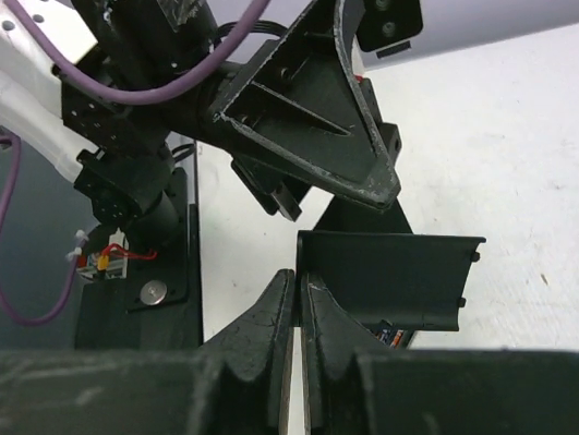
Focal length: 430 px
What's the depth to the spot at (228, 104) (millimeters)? Approx. 186 mm
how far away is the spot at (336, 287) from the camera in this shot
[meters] Approx. 0.145 m
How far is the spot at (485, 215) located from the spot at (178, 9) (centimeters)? Approx. 37.7 cm
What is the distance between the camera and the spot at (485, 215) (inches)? Approx. 18.4 in
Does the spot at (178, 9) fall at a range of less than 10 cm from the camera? No
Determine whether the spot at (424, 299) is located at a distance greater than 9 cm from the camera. Yes
